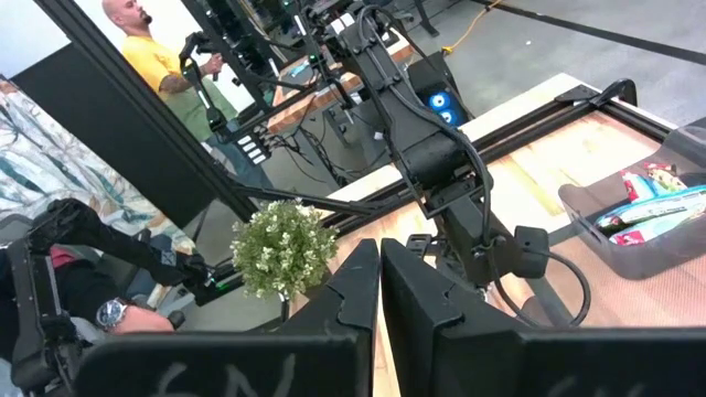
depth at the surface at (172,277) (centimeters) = 82.1
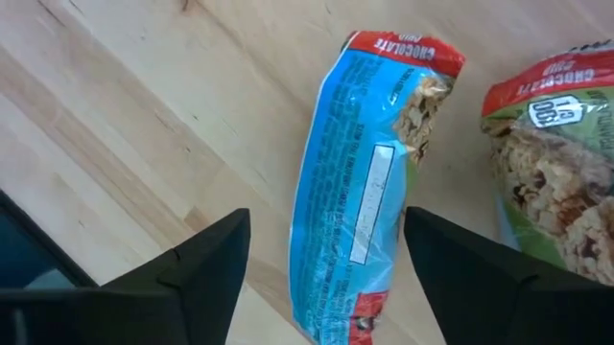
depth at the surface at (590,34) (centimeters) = 8.1
